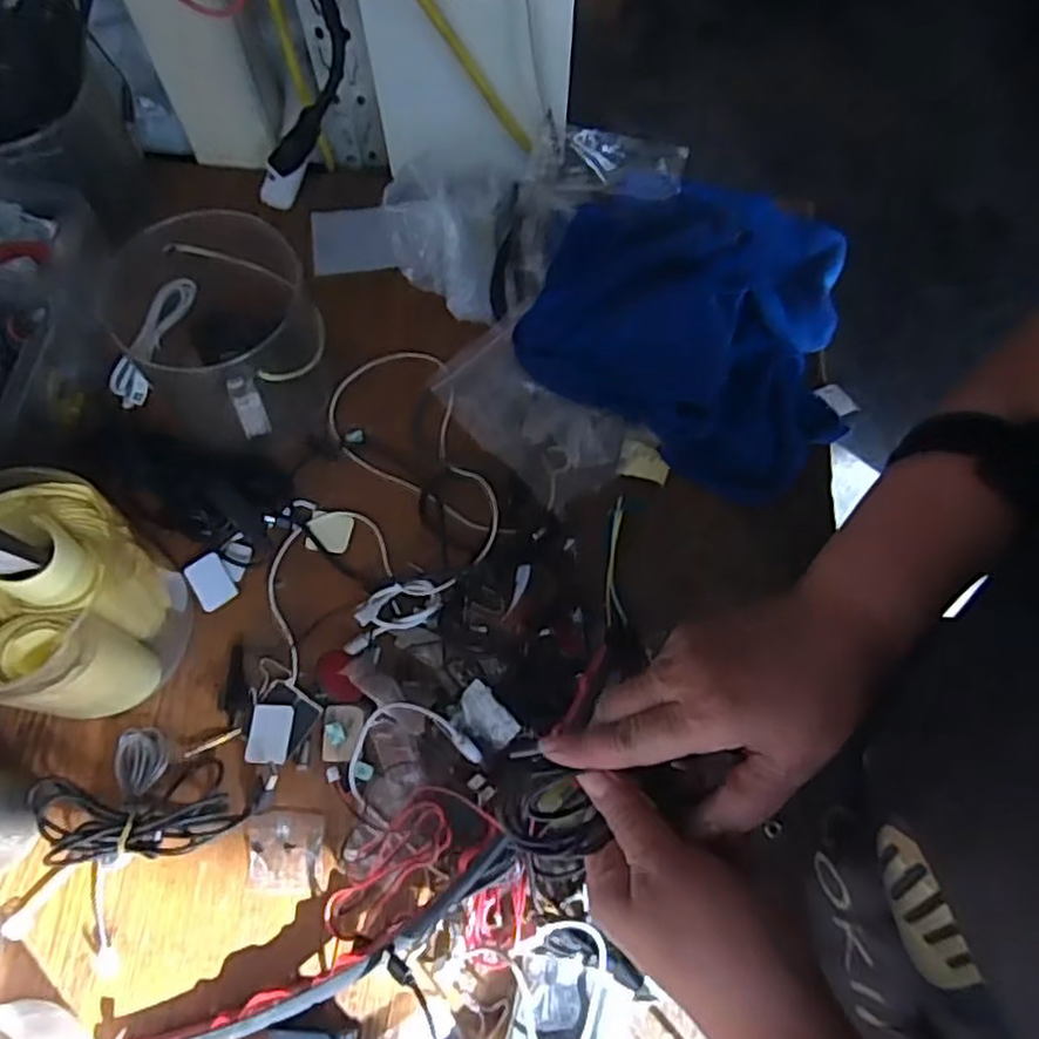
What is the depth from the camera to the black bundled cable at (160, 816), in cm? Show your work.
Edge pixels: (36, 826), (264, 798)
True size across the view ~ 14.0 cm
Size in pixels = sqrt((264 - 36)**2 + (826 - 798)**2) = 230 px
Focal length ~ 780 px
Distance = focal length * true size / size in pixels = 780 * 14.0 / 230 = 47.5 cm
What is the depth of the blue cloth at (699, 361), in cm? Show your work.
Edge pixels: (512, 333), (835, 333)
True size across the view ~ 24.2 cm
Size in pixels = 835 - 512 = 323 px
Distance = focal length * true size / size in pixels = 780 * 24.2 / 323 = 58.4 cm
